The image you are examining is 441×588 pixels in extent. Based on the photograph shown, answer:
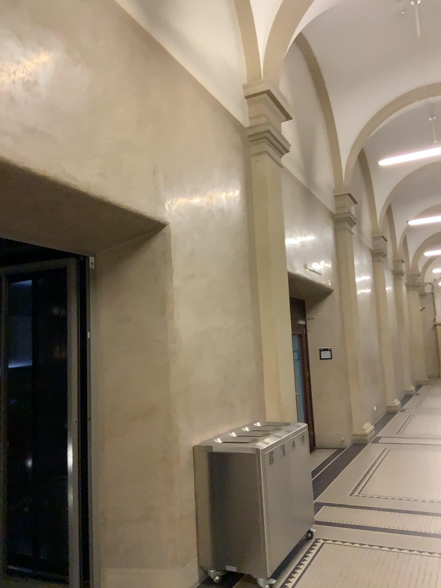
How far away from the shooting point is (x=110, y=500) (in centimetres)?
362

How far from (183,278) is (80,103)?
1541 mm

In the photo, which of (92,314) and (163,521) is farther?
(92,314)

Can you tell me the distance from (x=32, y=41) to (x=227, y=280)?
2.70 meters

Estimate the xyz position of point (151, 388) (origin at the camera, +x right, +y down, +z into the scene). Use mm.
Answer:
(-510, 755, 3662)

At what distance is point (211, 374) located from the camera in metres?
4.27

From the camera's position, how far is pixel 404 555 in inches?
155

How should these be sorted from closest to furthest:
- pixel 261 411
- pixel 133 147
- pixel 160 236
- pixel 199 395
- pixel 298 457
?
pixel 133 147
pixel 160 236
pixel 199 395
pixel 298 457
pixel 261 411

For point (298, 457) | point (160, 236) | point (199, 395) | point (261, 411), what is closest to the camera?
point (160, 236)

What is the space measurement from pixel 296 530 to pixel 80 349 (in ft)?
8.09

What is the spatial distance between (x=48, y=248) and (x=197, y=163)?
5.28 feet

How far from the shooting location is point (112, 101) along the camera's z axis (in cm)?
334

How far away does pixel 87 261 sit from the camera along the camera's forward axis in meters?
3.86

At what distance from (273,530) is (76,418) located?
1.71 metres

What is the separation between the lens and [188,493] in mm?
3756

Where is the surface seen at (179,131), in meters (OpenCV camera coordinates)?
(-0.34, -1.34, 4.16)

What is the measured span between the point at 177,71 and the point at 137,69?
654 mm

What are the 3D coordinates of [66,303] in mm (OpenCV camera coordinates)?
(-1223, 124, 3900)

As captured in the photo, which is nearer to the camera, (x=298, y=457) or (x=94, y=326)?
(x=94, y=326)

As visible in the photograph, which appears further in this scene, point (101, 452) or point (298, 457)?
point (298, 457)

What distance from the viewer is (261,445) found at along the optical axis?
369 cm

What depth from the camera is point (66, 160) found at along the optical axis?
2.88 m

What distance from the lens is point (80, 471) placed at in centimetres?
366
